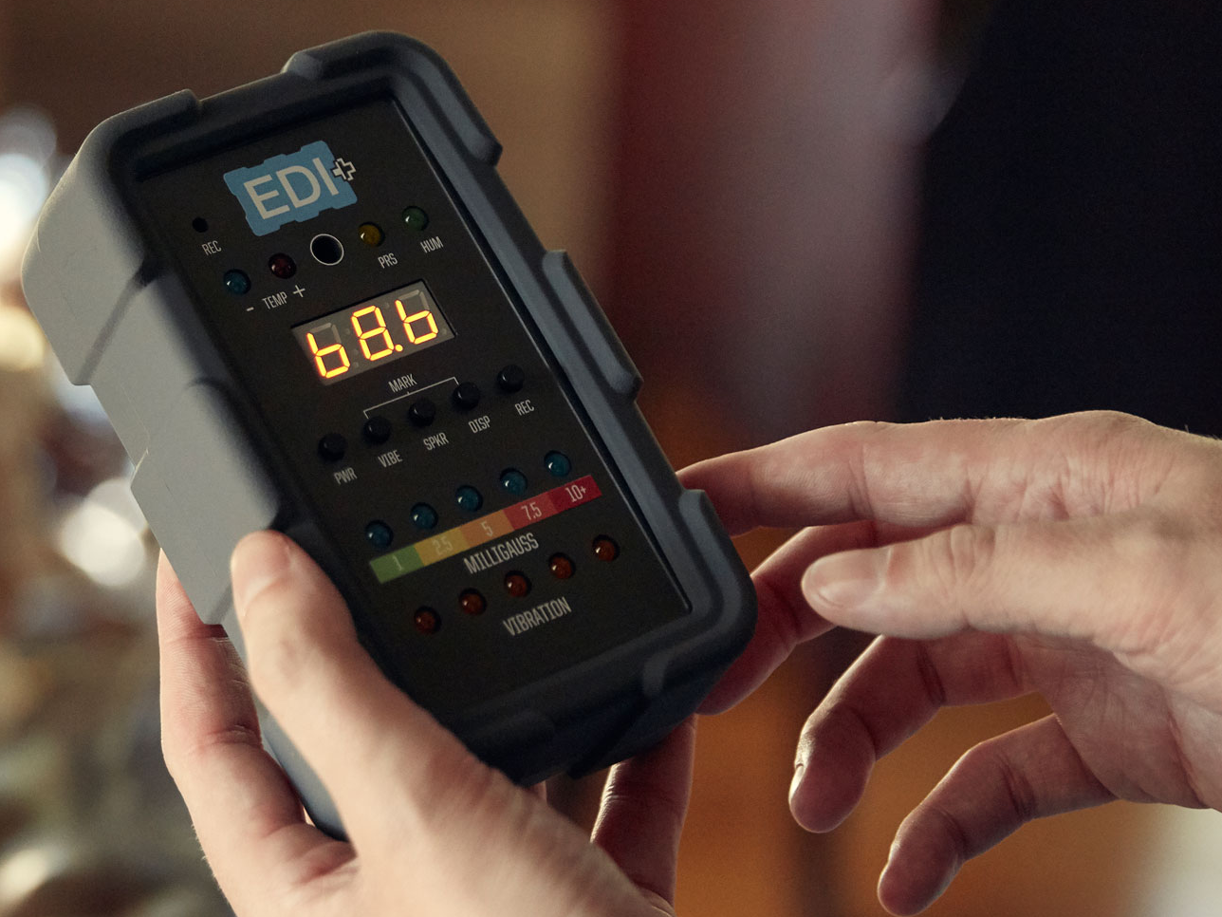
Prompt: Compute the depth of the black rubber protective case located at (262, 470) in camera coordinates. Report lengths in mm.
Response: 367 mm

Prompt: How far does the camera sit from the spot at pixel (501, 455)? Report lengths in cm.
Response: 39.9 cm

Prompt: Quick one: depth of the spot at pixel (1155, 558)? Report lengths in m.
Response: 0.346 m

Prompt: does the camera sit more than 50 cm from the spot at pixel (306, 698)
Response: no

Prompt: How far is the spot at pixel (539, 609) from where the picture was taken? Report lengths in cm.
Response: 38.4 cm

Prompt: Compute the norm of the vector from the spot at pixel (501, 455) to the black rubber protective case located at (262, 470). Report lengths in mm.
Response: 56 mm

